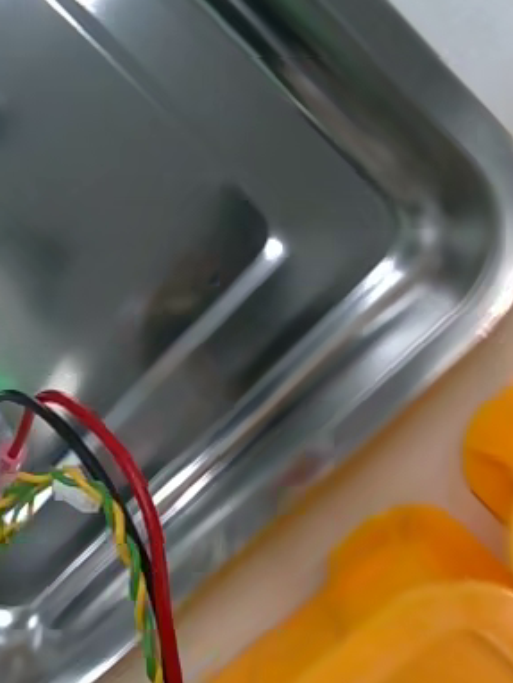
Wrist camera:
**Question:** If I'm looking through this camera, how far away is point column 456, row 324? No need to be exact.
**Answer:** 8 inches

**Question:** Work out how far point column 340, row 422 is from the camera's viewpoint. No need to be exact.
**Answer:** 8 inches

**Question:** Range to point column 226, row 226? No need to be exact.
**Answer:** 9 inches

**Question:** In this photo, does point column 59, row 324 lie less than 4.8 inches from the point the shot was taken from?
**Answer:** No

